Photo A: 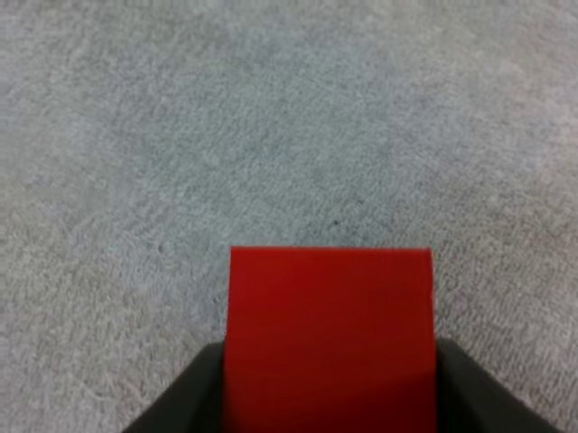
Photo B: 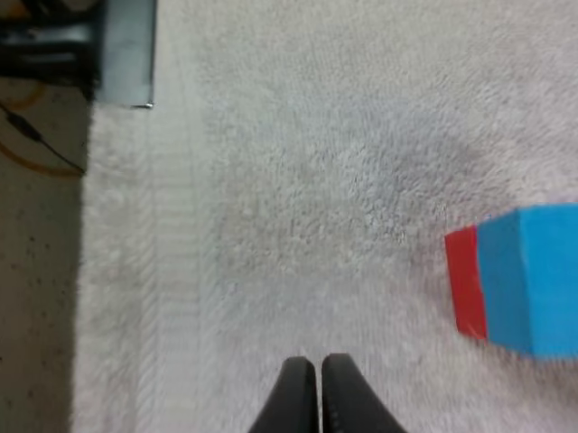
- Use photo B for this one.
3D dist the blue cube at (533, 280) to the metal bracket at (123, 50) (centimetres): 19.3
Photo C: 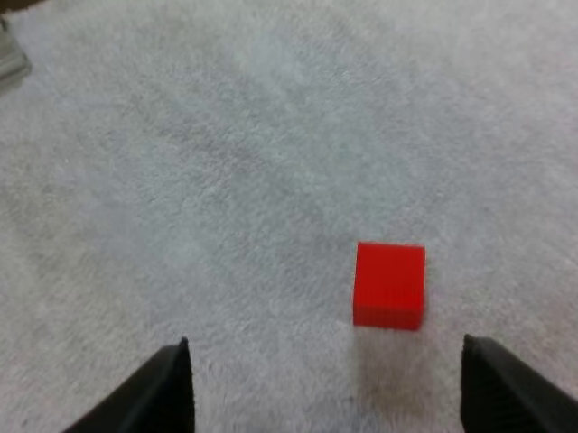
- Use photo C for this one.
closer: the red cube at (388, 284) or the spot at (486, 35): red cube at (388, 284)
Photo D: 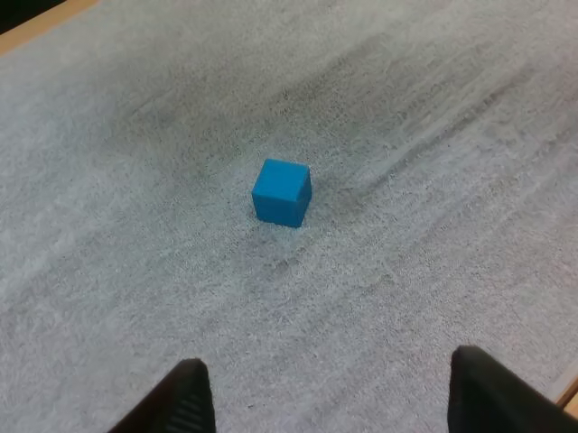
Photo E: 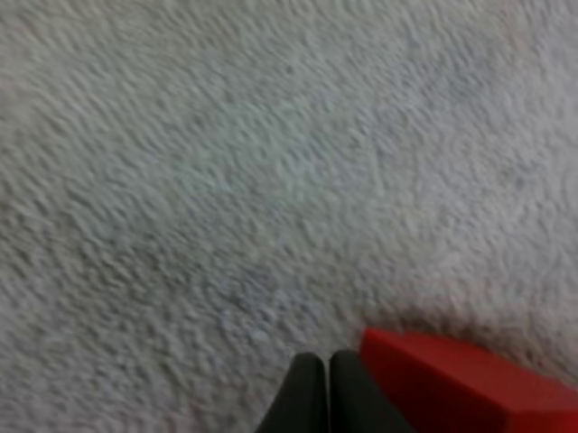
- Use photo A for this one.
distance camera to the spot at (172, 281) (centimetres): 25.3
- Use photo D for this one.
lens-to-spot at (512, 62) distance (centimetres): 57.1
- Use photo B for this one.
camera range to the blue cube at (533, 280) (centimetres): 14.6
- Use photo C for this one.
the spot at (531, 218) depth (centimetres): 36.0
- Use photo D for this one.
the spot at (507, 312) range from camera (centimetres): 41.8
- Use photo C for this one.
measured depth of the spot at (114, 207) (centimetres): 37.8
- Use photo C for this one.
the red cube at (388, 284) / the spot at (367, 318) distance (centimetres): 2.9
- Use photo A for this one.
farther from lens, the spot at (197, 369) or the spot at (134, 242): spot at (134, 242)
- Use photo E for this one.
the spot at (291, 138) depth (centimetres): 12.4
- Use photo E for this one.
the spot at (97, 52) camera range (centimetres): 11.1
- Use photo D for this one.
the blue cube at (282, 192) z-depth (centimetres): 44.5
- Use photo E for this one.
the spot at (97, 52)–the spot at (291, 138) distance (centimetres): 4.3
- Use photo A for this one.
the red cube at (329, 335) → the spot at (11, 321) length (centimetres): 20.4
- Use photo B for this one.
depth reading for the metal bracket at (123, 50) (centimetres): 24.4
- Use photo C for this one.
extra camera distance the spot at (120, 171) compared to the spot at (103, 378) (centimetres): 6.7
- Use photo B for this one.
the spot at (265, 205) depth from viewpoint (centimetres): 23.1
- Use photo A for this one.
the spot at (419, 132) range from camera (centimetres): 27.0
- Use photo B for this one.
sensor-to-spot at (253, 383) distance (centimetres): 22.1
